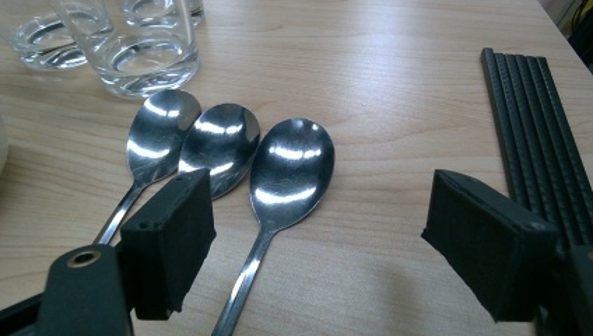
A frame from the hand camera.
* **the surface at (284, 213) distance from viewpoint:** 12.7 cm
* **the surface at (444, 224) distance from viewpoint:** 8.6 cm
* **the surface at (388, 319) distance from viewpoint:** 10.5 cm
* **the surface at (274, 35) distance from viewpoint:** 23.6 cm
